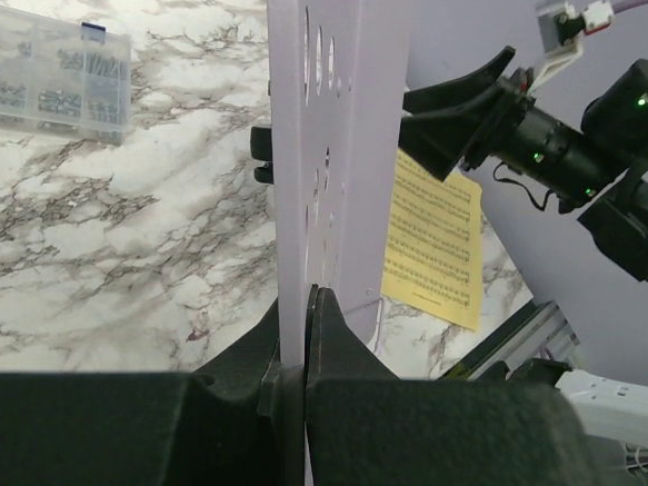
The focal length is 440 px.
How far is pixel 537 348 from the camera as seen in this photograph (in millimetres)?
756

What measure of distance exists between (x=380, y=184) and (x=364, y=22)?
0.109 m

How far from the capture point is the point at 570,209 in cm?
41.7

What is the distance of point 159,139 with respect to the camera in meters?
0.558

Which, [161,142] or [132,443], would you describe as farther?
[161,142]

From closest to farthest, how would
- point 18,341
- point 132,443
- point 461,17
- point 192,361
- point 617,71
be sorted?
1. point 132,443
2. point 18,341
3. point 192,361
4. point 617,71
5. point 461,17

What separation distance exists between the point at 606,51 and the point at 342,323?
2.363 feet

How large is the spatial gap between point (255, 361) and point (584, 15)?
384 mm

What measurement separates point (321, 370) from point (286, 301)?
0.075ft

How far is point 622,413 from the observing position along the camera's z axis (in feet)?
1.533

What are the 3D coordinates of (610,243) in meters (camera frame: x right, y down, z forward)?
(0.251, 0.000, 0.376)

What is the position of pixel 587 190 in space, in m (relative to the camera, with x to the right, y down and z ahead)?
(0.240, -0.048, 0.393)

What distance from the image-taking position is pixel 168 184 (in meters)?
0.540

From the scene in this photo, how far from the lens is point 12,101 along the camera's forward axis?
1.497ft

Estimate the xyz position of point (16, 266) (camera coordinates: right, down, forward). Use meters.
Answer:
(-0.306, 0.023, 0.429)

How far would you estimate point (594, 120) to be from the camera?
0.360 m

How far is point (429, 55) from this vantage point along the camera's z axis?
0.841 metres

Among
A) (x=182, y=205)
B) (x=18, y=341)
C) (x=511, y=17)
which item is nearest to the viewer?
(x=18, y=341)

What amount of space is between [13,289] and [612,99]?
56.2 cm

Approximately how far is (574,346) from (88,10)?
95.5cm

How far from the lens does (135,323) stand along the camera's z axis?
46.2cm

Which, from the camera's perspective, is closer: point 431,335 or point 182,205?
point 182,205
